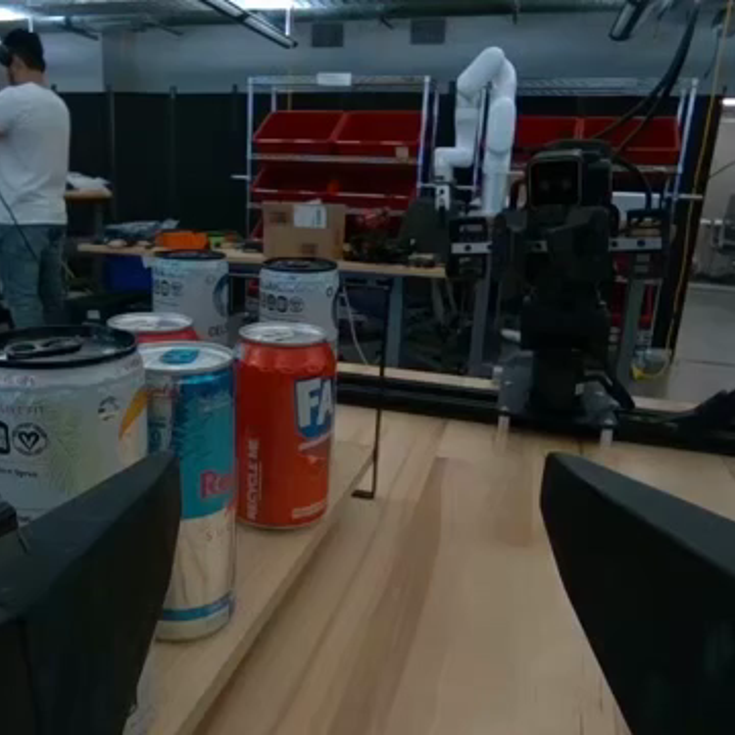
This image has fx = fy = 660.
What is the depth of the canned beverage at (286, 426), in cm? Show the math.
True size ≈ 12.6 cm
Endpoints: (286, 323), (286, 527)
Size in pixels = 527 − 323 = 204 px
Depth = focal length × true size ÷ size in pixels = 660 × 12.6 ÷ 204 = 40.8 cm
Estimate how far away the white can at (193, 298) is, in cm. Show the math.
True size ≈ 5.4 cm
Endpoints: (154, 298), (227, 298)
Size in pixels = 227 − 154 = 73 px
Depth = focal length × true size ÷ size in pixels = 660 × 5.4 ÷ 73 = 48.8 cm
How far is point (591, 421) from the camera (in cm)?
72.1
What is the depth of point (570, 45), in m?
4.211
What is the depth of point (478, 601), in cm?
42.8
